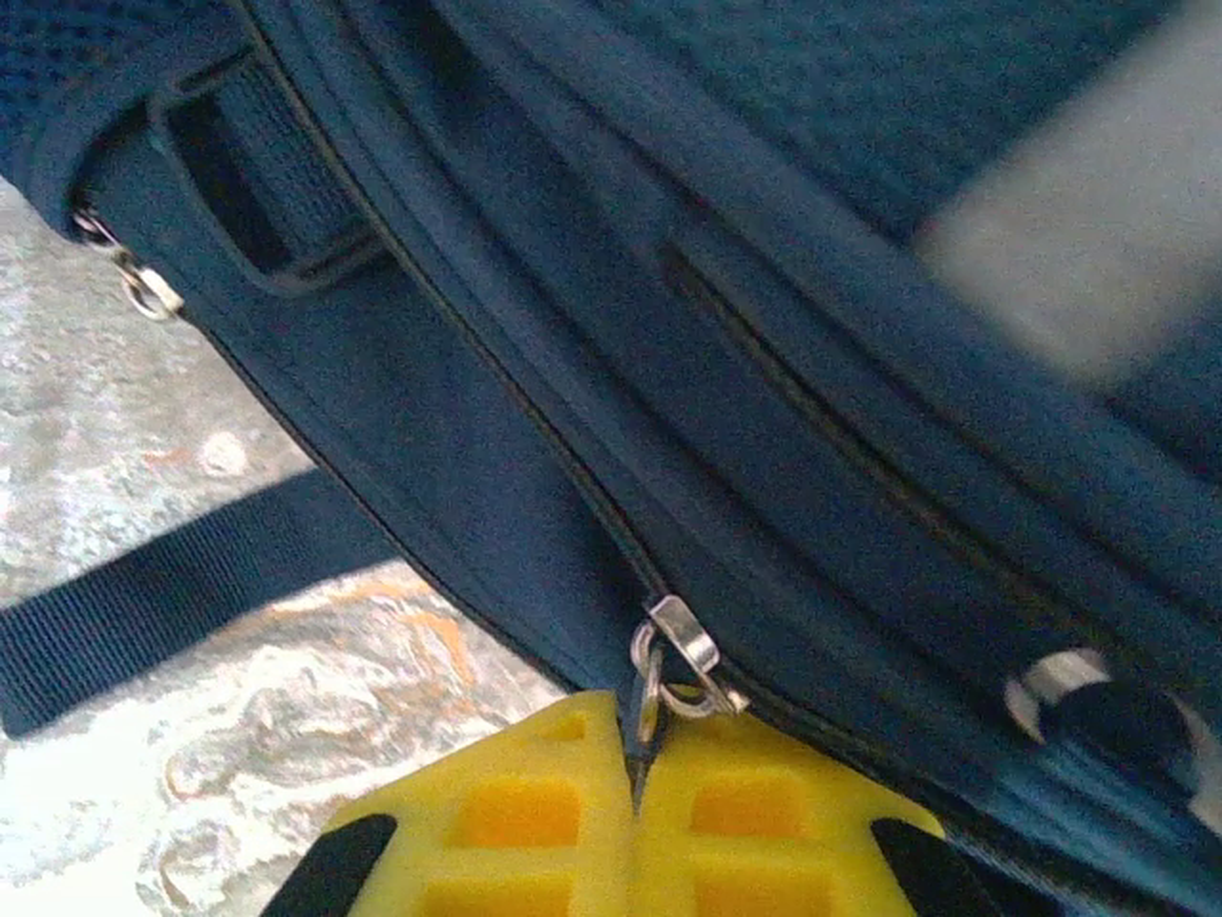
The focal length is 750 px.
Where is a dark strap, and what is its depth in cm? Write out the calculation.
Location: (96, 631)
Opposite edges: (151, 541), (198, 639)
Size in the image = sqrt((198 - 151)**2 + (639 - 541)**2) = 109 px
True size ~ 2.4 cm
Distance = focal length * true size / size in the image = 750 * 2.4 / 109 = 16.5 cm
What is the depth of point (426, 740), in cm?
17.0
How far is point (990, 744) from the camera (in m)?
0.07
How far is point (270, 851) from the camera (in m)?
0.17
